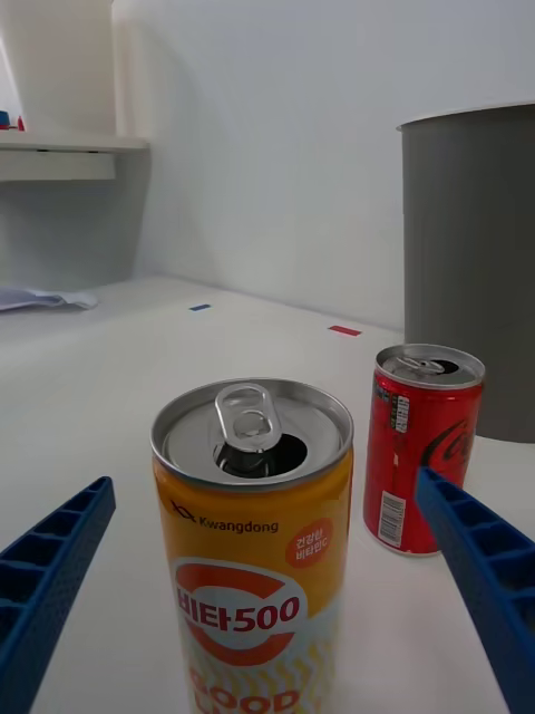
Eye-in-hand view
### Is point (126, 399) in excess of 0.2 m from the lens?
yep

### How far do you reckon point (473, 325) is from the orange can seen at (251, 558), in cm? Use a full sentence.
The distance from point (473, 325) to the orange can seen at (251, 558) is 27.7 cm.

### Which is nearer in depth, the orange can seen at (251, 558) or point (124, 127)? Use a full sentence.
Looking at the orange can seen at (251, 558) and point (124, 127), what sits nearer the lens is the orange can seen at (251, 558).

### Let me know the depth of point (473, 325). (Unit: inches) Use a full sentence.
The distance between the lens and point (473, 325) is 12.5 in.

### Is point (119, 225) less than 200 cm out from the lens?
yep

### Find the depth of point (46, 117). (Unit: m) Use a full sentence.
Measured from the camera, point (46, 117) is 0.754 m away.

